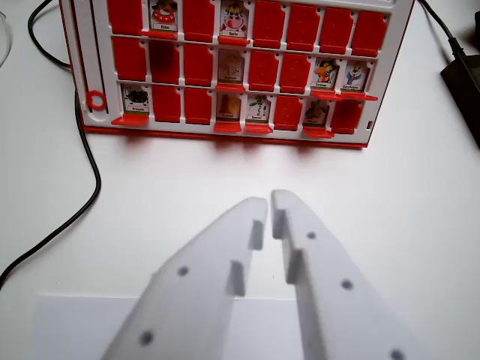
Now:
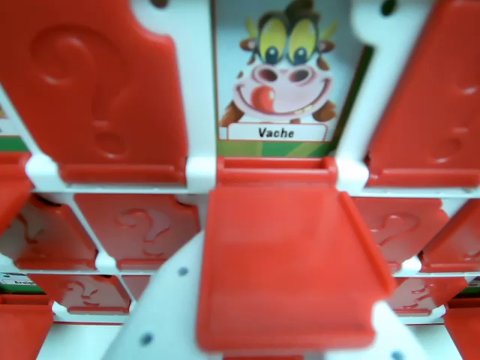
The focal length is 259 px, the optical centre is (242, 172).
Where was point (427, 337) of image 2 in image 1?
[304, 152]
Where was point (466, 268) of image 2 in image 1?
[297, 86]
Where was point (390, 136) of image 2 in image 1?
[259, 26]
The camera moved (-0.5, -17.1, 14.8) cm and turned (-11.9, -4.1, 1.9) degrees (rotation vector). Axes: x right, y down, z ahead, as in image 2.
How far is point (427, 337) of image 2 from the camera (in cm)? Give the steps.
Same point in image 1: (304, 152)
Lens distortion: small
Without the rotation = (304, 152) rotated by (11.9, 4.1, -1.9) degrees = (325, 93)
Parallax in y = 93 - 337 = -244 px
Pixels from centre = 93 - 172 = -79 px
Depth = (focal length * move down - pixels from centre * move ahead) / parallax = (259 * (-17.1) - (-79) * 14.8) / (-244) = (-4428.9 - (-1169.2)) / (-244) = -3259.7 / (-244) = 13.4 cm
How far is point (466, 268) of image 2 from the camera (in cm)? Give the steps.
Same point in image 1: (297, 86)
Lens distortion: small
Without the rotation = (297, 86) rotated by (11.9, 4.1, -1.9) degrees = (319, 16)
Parallax in y = 16 - 268 = -252 px
Pixels from centre = 16 - 172 = -156 px
Depth = (focal length * move down - pixels from centre * move ahead) / parallax = (259 * (-17.1) - (-156) * 14.8) / (-252) = (-4428.9 - (-2308.8)) / (-252) = -2120.1 / (-252) = 8.4 cm
